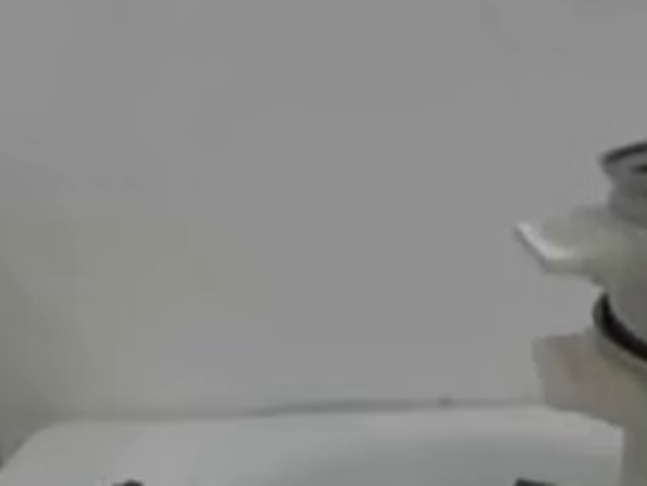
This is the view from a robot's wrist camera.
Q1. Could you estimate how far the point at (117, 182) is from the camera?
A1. 73.0 cm.

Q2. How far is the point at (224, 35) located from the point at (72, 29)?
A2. 11.9 cm.

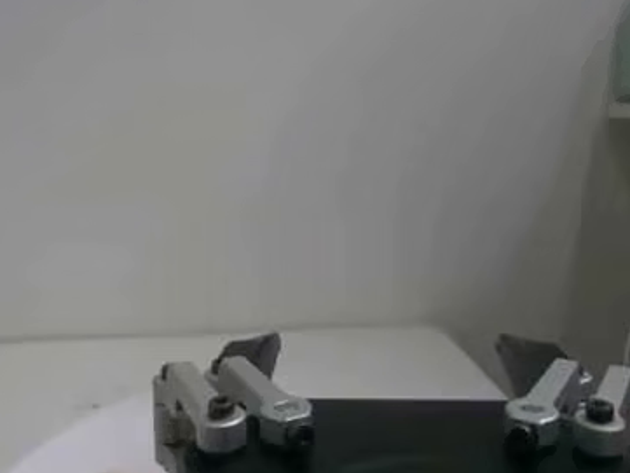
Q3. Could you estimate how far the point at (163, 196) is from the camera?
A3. 63.6 cm.

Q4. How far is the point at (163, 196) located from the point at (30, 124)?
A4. 14.8 cm.

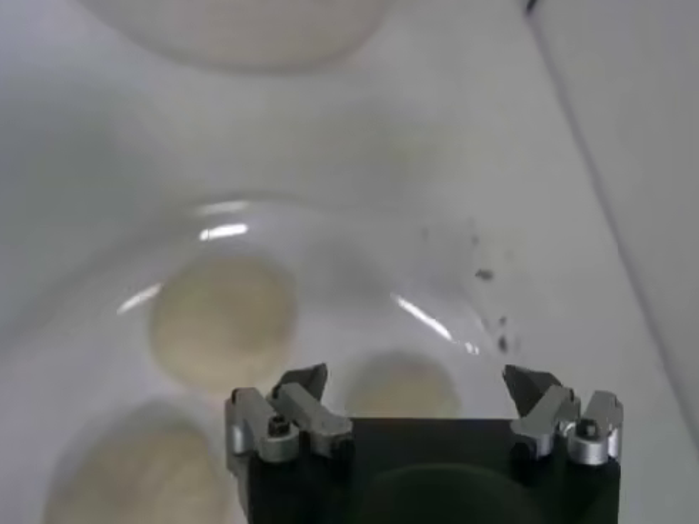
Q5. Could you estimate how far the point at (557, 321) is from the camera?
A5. 34.3 cm.

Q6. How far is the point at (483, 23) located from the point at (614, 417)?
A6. 37.6 cm.

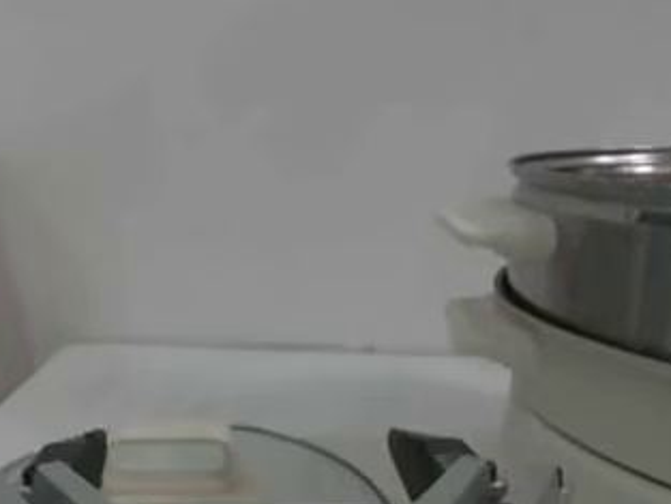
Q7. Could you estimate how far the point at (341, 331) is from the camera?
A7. 74.9 cm.

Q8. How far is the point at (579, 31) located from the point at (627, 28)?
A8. 4.1 cm.

